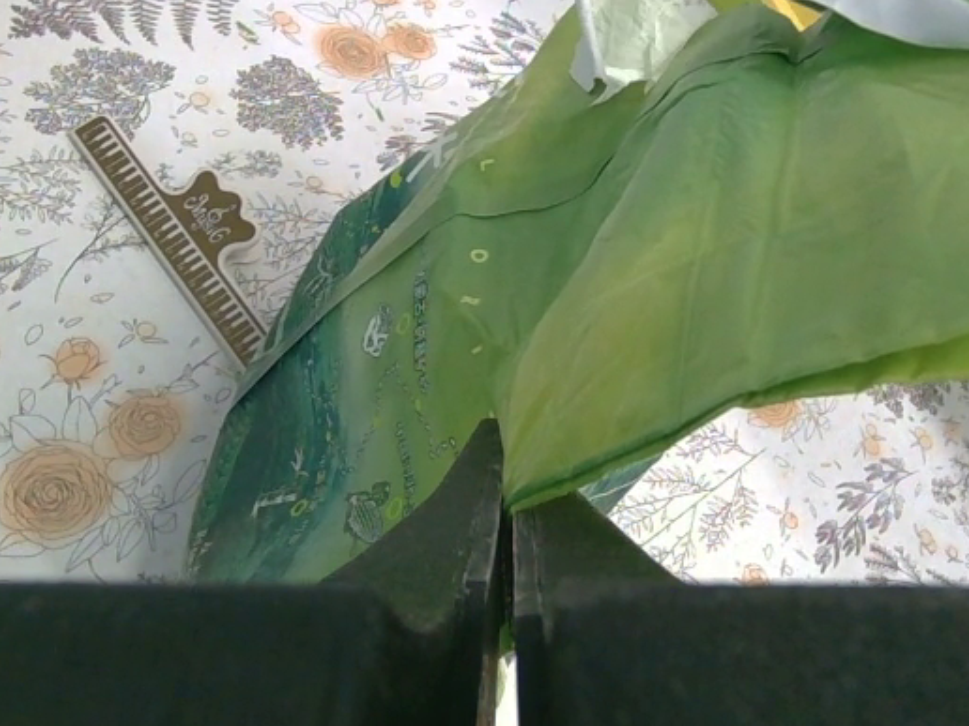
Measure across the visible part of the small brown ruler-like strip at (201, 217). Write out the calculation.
Physical size ≈ 4.4 cm
Endpoints: (155, 251), (234, 194)
Size in the image = √((234 - 155)² + (251 - 194)²) = 97 px
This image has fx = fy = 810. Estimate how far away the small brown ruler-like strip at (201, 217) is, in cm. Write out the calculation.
Distance from the camera = focal length × physical size / size in the image = 810 × 4.4 / 97 = 36.7 cm
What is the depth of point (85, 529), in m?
0.306
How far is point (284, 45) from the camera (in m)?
0.452
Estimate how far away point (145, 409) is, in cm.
33.5
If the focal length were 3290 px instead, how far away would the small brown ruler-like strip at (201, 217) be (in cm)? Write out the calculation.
Distance from the camera = focal length × physical size / size in the image = 3290 × 4.4 / 97 = 149.2 cm
